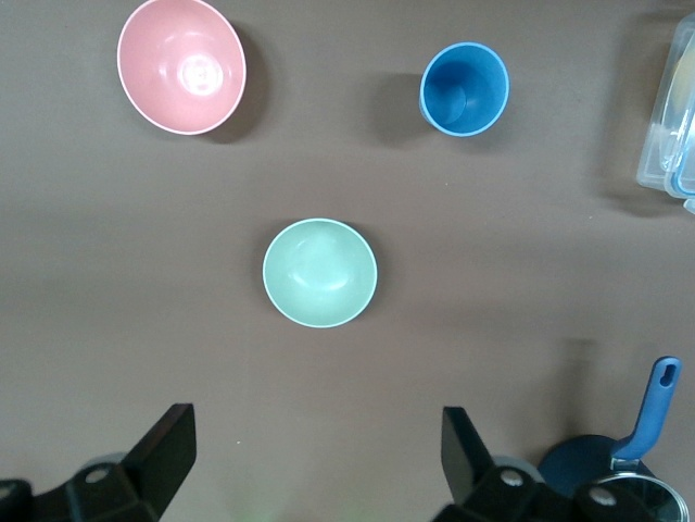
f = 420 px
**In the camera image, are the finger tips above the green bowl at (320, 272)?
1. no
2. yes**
1. no

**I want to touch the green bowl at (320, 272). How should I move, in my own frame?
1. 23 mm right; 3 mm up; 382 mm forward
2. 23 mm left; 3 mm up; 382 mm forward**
2. 23 mm left; 3 mm up; 382 mm forward

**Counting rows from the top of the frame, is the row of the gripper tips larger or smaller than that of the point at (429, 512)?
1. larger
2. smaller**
2. smaller

